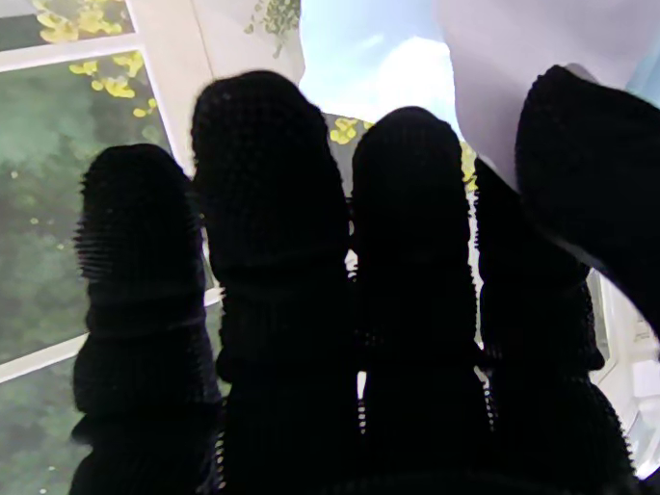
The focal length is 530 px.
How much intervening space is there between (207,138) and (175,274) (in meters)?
0.03

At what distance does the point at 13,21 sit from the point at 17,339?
234mm

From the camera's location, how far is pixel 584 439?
0.10 m

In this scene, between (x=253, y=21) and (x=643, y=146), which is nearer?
(x=643, y=146)

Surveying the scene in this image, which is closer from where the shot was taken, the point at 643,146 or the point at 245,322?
the point at 643,146

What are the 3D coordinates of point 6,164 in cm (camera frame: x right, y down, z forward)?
(-22.9, -6.0, 39.3)

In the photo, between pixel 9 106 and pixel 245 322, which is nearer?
pixel 245 322

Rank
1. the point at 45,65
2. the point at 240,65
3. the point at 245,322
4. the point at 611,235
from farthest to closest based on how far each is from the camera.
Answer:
1. the point at 240,65
2. the point at 45,65
3. the point at 245,322
4. the point at 611,235

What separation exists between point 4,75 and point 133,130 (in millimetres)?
89

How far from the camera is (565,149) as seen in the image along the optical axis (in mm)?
74

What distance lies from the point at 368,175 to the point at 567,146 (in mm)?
36

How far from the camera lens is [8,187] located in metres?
0.40

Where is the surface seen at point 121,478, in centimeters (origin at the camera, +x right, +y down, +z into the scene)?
(-3.5, 3.9, 9.7)

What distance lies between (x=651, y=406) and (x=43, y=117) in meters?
1.05

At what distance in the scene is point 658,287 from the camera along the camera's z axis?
0.201 ft

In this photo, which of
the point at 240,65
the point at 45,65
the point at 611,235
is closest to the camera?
the point at 611,235

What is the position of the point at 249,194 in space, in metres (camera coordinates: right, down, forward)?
(-0.012, -0.008, 0.080)

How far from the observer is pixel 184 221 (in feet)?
0.34

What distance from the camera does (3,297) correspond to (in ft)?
1.38

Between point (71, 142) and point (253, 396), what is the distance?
0.38 metres

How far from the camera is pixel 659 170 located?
0.211 feet

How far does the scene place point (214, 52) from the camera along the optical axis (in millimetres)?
430

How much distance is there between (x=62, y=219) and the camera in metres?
0.42
